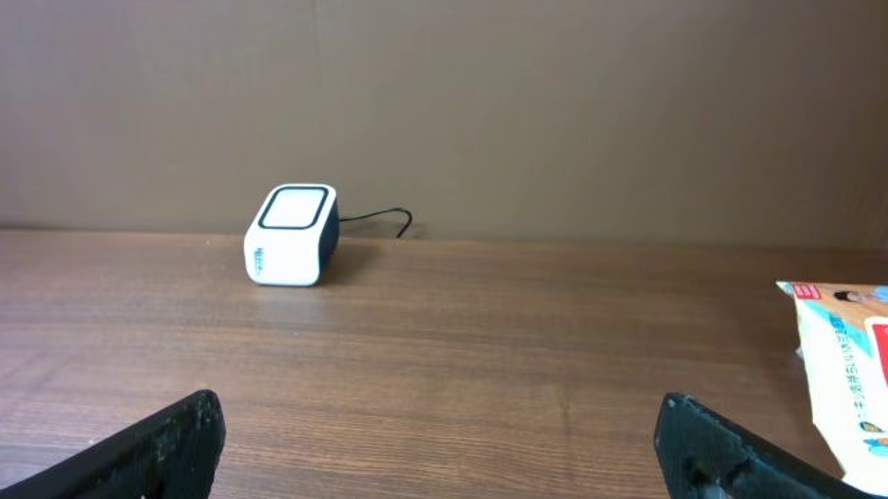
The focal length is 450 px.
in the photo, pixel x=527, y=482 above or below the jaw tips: below
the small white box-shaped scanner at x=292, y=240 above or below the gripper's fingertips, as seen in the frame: above
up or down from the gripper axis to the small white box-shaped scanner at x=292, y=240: down
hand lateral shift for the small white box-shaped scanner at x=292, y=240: left by 16.8 cm
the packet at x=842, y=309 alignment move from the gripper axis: right by 32.6 cm / down by 12.5 cm
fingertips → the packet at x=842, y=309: 42.3 cm
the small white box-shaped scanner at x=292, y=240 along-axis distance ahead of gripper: 38.8 cm
